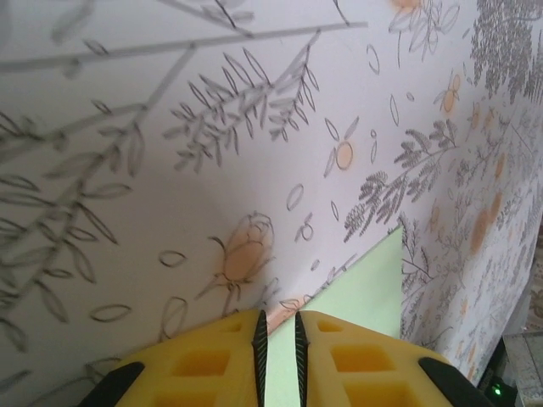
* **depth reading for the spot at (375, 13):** 10.6 centimeters
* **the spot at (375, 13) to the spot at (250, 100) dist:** 6.0 centimeters
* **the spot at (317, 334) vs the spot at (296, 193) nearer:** the spot at (317, 334)
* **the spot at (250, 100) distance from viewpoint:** 7.8 centimeters
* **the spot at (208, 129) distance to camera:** 7.2 centimeters
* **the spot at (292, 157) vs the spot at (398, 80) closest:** the spot at (292, 157)
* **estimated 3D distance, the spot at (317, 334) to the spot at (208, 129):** 5.1 centimeters
